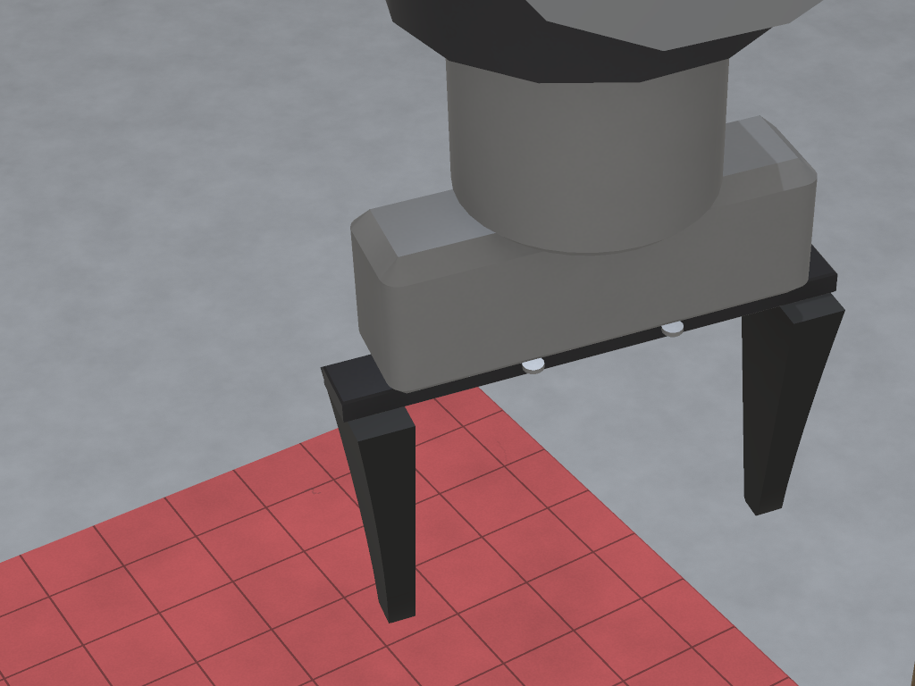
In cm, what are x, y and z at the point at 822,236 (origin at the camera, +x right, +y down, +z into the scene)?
(41.2, -12.1, 235.7)

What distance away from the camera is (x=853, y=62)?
2680 mm

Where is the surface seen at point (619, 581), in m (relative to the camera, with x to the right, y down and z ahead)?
(0.065, 0.095, 0.833)

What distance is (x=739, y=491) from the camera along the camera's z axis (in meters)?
2.003

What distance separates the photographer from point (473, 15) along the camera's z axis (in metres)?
0.387

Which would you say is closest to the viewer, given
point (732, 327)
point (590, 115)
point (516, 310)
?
point (590, 115)

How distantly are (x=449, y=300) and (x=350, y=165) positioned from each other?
6.790 feet

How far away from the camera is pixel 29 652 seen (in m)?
0.806

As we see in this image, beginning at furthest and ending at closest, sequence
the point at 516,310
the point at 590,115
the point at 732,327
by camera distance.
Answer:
1. the point at 732,327
2. the point at 516,310
3. the point at 590,115

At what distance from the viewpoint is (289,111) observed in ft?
8.538

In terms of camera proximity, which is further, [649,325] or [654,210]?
[649,325]

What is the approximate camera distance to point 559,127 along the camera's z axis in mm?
409

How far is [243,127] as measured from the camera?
8.439 ft

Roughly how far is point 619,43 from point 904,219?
2.060m

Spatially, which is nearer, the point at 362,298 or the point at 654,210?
the point at 654,210

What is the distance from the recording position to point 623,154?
16.26 inches

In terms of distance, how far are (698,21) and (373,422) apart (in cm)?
13.8

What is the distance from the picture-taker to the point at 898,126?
2.550 metres

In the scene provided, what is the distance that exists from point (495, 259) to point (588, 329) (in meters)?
0.033

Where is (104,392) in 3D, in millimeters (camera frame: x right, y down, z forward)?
(-363, 51, 2145)

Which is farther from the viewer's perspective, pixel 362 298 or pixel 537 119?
pixel 362 298

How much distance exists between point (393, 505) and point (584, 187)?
0.321ft

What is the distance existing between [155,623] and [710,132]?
454 mm
